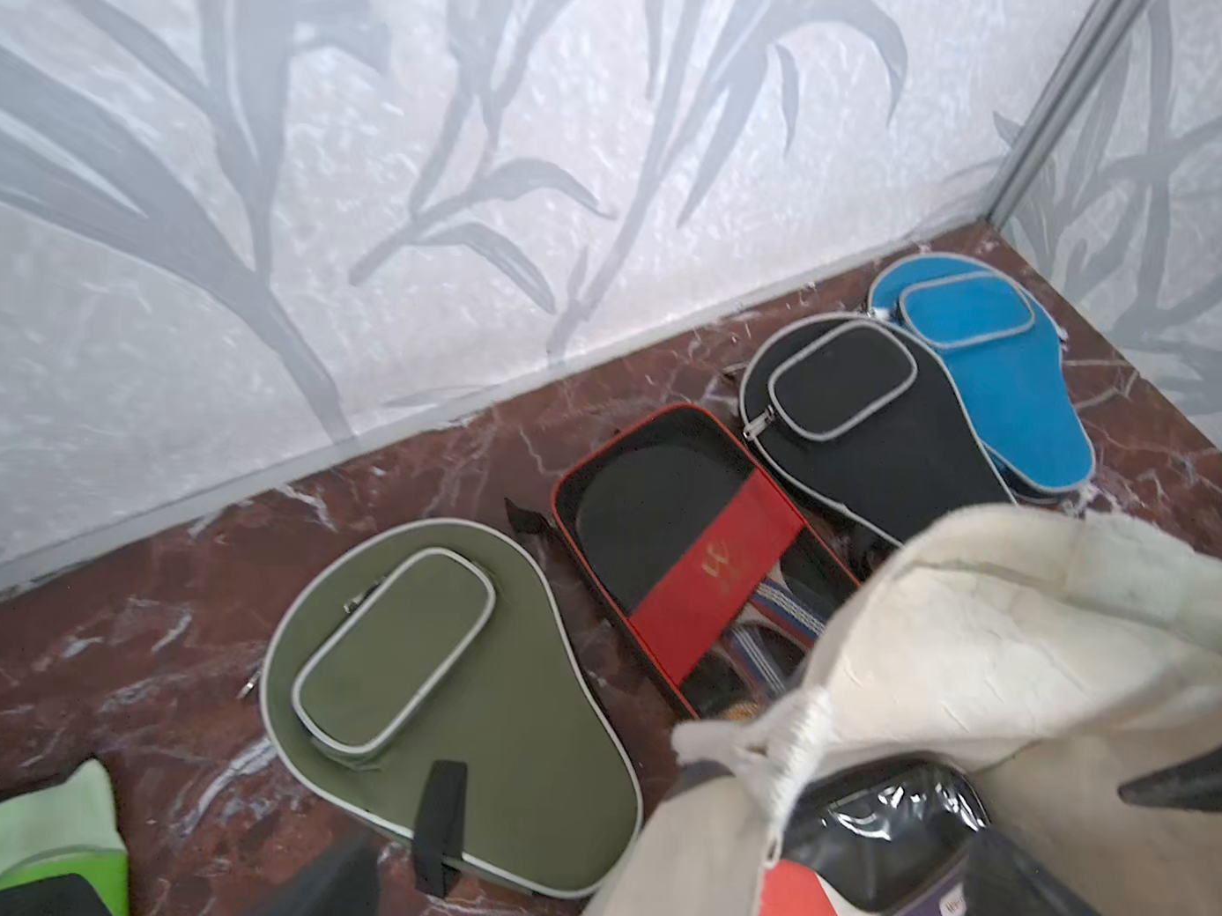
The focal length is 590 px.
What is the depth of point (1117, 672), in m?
0.23
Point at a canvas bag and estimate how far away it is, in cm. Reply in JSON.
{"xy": [1052, 647], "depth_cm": 23.7}
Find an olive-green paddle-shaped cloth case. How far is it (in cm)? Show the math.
Position in the image: (418, 666)
Opposite edges: (356, 547), (512, 885)
Size in pixels = √((512 - 356)² + (885 - 547)²) = 372 px
Physical size ≈ 25.2 cm
Distance = focal length · physical size / size in pixels = 590 · 25.2 / 372 = 40.0 cm
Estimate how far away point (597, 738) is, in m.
0.40
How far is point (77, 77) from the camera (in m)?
0.28
